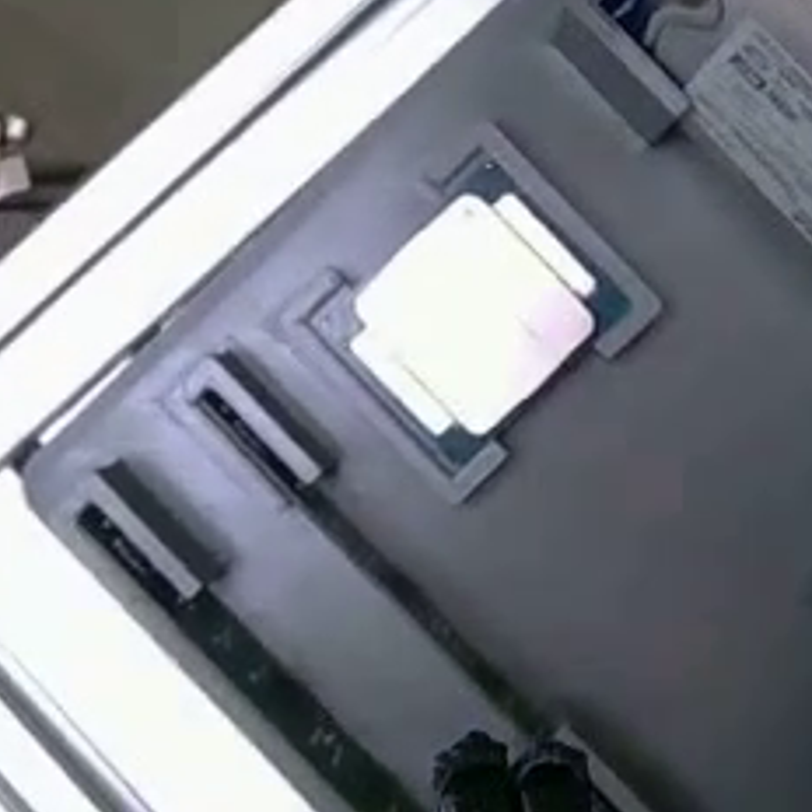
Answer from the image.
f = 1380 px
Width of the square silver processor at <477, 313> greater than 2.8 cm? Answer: Yep
